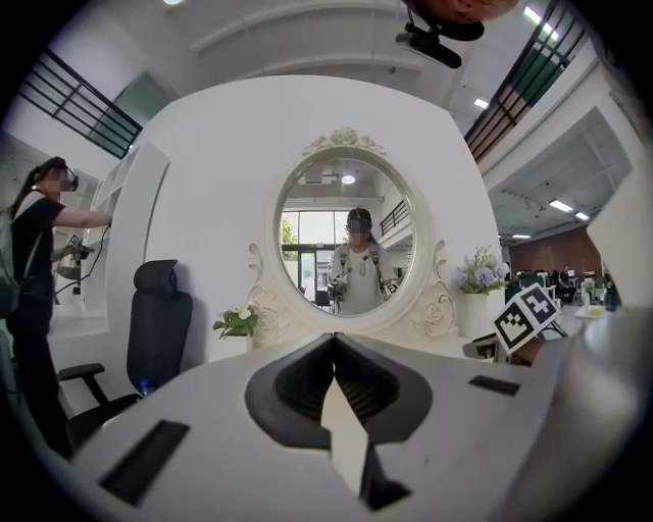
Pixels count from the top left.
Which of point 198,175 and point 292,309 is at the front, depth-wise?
point 292,309

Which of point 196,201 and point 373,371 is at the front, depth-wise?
point 373,371

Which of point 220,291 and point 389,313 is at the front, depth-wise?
point 389,313

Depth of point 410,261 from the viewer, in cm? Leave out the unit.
45.0

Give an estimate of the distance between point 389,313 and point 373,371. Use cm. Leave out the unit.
37.9

